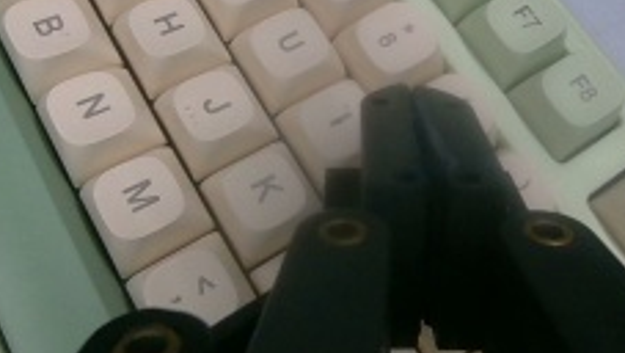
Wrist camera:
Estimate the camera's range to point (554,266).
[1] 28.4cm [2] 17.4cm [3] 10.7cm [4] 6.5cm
[4] 6.5cm
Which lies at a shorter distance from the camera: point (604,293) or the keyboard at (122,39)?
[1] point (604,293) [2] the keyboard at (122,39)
[1] point (604,293)
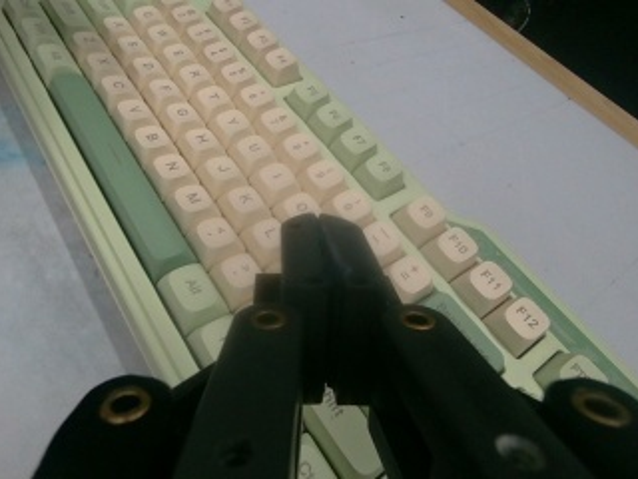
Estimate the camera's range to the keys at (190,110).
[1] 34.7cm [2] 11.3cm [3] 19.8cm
[3] 19.8cm
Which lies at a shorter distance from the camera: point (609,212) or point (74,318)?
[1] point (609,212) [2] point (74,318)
[2] point (74,318)
